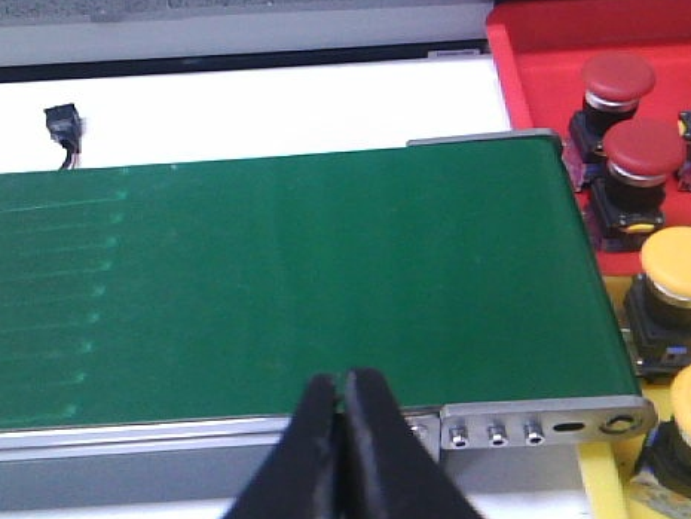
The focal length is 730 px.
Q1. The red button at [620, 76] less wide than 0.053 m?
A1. Yes

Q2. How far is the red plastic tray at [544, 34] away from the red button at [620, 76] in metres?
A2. The direct distance between the red plastic tray at [544, 34] and the red button at [620, 76] works out to 0.143 m.

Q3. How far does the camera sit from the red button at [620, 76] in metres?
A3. The distance between the camera and the red button at [620, 76] comes out to 0.392 m.

